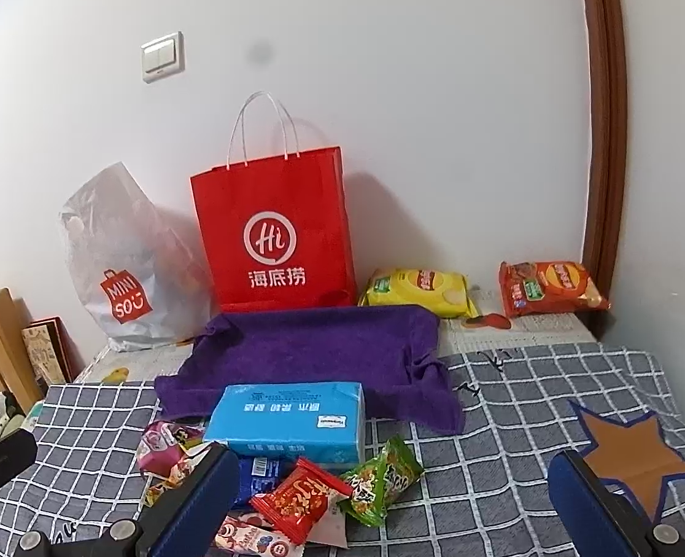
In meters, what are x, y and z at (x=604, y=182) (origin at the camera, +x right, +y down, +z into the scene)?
(0.469, -0.201, 0.563)

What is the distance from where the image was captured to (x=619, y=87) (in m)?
0.476

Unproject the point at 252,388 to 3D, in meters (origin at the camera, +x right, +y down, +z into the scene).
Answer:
(-0.098, 0.114, 0.386)

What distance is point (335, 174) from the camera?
0.512m

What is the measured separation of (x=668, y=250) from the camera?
16.70 inches

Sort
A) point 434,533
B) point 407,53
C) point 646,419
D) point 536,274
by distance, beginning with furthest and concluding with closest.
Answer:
point 536,274, point 407,53, point 646,419, point 434,533

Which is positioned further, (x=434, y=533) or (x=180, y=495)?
(x=434, y=533)

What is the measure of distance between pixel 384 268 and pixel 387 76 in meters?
0.350

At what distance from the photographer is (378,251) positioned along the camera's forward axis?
2.263ft

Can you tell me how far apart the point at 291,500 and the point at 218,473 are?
0.201 m

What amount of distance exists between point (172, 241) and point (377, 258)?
0.369 metres

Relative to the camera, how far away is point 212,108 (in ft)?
2.007

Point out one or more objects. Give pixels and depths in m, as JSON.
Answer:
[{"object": "red paper bag", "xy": [274, 228], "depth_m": 0.561}, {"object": "blue tissue pack", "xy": [289, 422], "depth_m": 0.334}, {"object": "yellow chip bag", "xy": [418, 290], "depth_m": 0.605}, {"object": "orange chip bag", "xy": [550, 290], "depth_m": 0.574}, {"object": "purple towel", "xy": [320, 351], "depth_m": 0.536}]

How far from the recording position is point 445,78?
569 millimetres

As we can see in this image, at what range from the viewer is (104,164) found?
652 millimetres

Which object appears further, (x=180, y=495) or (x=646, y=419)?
(x=646, y=419)

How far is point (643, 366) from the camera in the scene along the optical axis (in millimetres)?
414

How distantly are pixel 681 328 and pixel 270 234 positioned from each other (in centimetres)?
64.0
